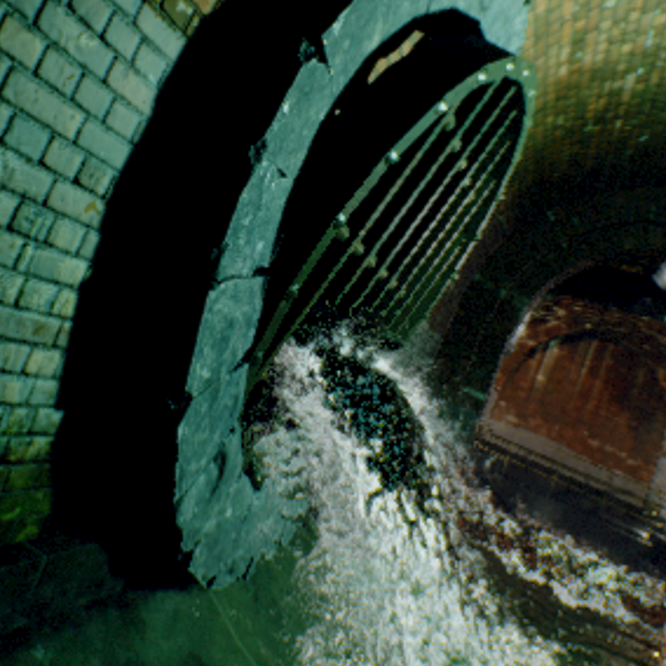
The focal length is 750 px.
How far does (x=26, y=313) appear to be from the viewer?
2.04 meters

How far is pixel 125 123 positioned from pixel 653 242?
318 inches

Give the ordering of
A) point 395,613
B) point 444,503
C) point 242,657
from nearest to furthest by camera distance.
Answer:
point 242,657 → point 395,613 → point 444,503

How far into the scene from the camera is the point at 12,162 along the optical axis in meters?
1.75

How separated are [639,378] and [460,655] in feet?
63.1

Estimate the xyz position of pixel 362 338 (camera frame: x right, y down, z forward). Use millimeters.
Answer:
(150, -1, 4374)

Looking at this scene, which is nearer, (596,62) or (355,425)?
(355,425)

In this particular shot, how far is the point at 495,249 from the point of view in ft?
30.1

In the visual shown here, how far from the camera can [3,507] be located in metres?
2.32

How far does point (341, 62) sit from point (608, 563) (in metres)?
20.3

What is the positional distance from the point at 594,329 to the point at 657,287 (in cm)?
1188

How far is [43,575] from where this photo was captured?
250 cm

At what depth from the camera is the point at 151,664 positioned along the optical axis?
2893 millimetres

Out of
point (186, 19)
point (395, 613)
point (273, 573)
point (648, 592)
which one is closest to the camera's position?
point (186, 19)

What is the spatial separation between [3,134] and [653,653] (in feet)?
28.9

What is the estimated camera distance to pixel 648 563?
2030cm

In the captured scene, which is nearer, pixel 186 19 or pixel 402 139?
pixel 186 19

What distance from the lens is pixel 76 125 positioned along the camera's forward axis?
1.89 m

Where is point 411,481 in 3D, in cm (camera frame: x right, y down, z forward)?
(87, 164, 917)

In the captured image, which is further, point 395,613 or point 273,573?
point 395,613

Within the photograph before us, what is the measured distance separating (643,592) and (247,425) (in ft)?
63.8

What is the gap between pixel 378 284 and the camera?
408 centimetres

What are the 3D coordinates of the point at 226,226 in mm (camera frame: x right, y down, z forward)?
(-343, -349, 2321)
